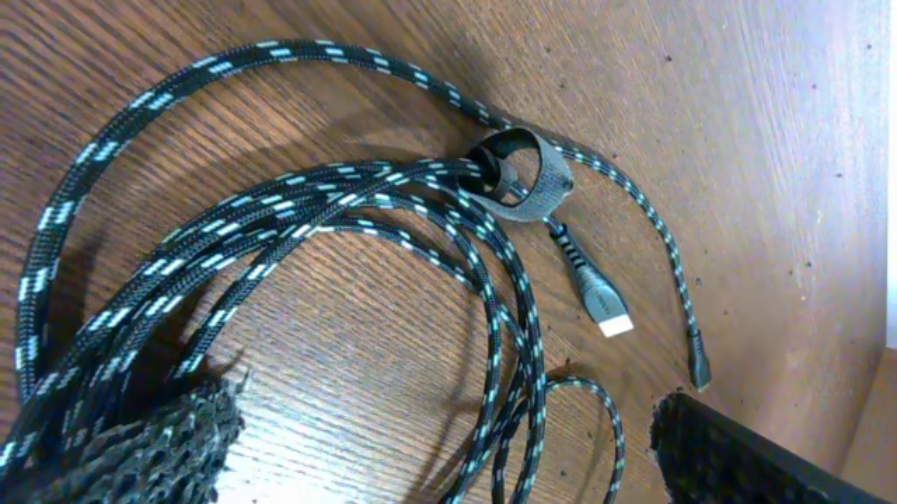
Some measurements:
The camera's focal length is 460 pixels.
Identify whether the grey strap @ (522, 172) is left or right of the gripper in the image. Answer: right
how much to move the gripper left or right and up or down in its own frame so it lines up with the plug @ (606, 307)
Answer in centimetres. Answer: right: 5.9cm, down: 2.2cm
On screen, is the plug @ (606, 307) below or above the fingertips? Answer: above
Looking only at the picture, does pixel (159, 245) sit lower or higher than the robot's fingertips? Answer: higher
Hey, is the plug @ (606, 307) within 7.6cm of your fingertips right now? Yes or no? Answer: no
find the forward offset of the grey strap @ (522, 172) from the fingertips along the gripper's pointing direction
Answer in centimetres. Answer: about 6.4cm
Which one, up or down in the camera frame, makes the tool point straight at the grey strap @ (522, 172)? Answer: up
